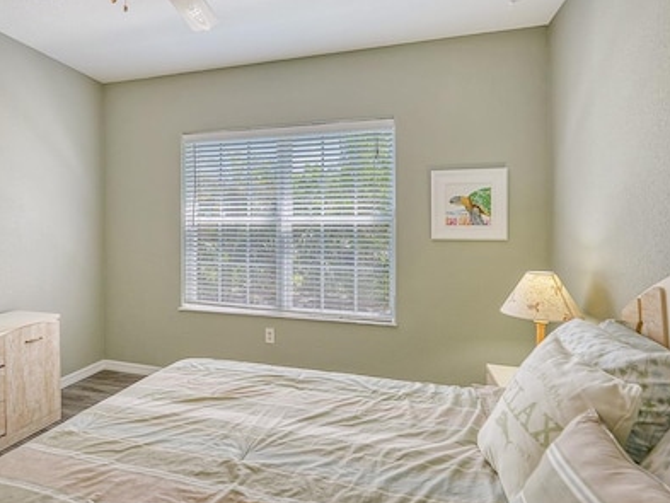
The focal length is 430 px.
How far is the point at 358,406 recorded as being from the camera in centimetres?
175

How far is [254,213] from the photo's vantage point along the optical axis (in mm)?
3526

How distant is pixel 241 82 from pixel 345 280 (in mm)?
1849

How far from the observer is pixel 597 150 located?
7.93 feet

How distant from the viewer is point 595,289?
2480 mm

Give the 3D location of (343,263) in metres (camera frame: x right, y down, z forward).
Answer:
(0.03, 0.09, 3.42)

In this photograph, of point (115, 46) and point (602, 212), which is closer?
point (602, 212)

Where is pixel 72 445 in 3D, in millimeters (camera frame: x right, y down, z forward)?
(-852, 628, 1274)

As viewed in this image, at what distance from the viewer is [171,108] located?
3585 millimetres

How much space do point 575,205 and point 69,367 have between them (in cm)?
391

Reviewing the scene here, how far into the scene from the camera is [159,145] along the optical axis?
3620mm

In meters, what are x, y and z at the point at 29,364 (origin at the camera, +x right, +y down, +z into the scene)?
(-1.97, 0.72, 2.48)

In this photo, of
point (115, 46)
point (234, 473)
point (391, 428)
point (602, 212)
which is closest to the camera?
point (234, 473)

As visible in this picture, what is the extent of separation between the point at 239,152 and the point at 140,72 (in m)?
1.14

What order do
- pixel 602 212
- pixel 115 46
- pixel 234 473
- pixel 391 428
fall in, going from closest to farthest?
pixel 234 473, pixel 391 428, pixel 602 212, pixel 115 46

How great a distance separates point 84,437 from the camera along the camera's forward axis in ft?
4.37

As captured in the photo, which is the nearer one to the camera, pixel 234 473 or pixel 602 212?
pixel 234 473

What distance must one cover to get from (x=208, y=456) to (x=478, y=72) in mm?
2990

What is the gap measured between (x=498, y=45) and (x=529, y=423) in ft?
9.05

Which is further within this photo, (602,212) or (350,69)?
(350,69)

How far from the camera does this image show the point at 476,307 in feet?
10.6

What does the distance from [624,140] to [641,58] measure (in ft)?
1.12

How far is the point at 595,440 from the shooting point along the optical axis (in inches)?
39.1
